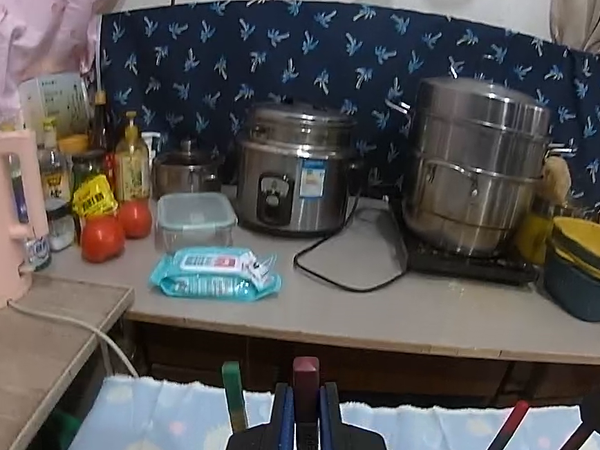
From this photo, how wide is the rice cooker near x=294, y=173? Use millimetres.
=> roughly 234 millimetres
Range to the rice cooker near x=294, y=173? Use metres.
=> Maybe 0.800 metres.
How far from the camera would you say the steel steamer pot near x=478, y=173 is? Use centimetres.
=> I'd estimate 69.5 centimetres.
